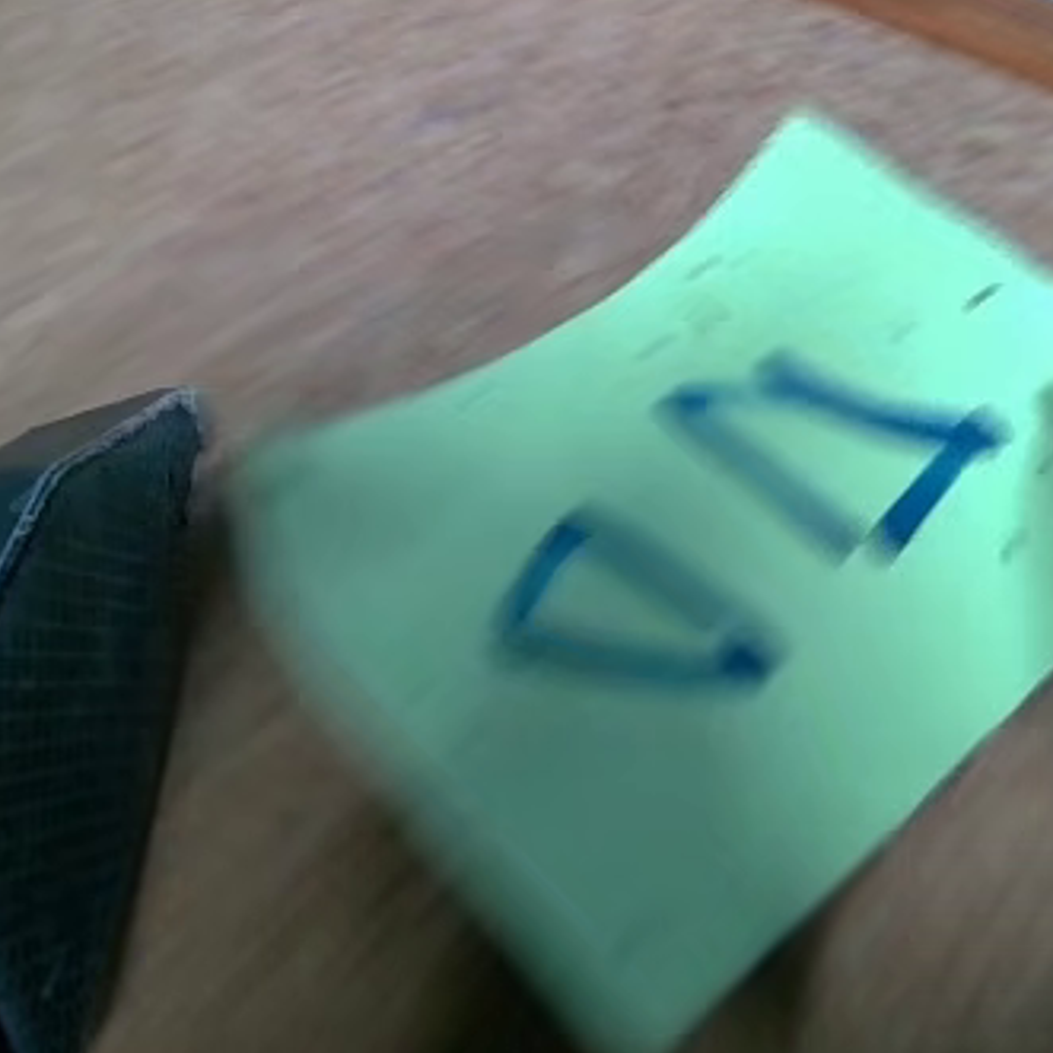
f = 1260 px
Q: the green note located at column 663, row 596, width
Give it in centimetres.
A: 5.0 cm
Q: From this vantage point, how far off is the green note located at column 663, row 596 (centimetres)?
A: 10.0 cm
